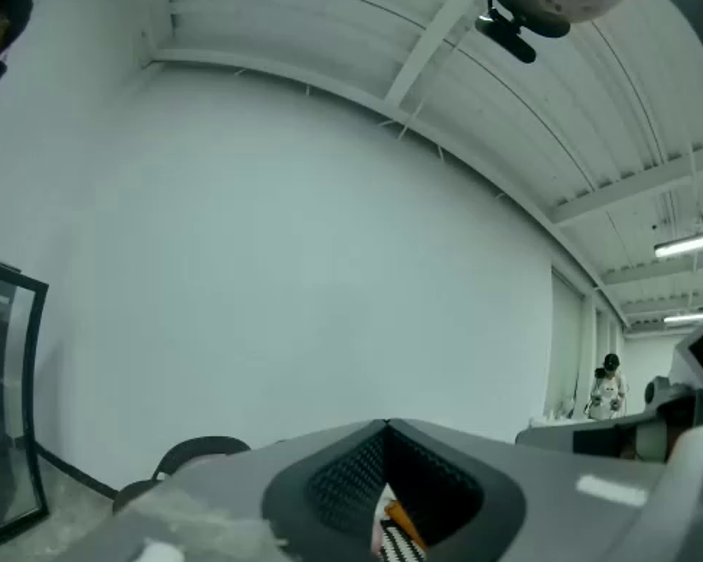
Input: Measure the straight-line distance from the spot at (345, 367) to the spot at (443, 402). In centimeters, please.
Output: 62.8 centimeters.
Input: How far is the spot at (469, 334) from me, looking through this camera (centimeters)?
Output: 121.5 centimeters.
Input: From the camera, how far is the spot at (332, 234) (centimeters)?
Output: 111.6 centimeters.
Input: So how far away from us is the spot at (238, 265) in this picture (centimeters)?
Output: 95.3 centimeters.
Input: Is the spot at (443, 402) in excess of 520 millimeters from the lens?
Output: Yes.
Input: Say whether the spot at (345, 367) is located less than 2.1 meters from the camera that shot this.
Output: Yes.
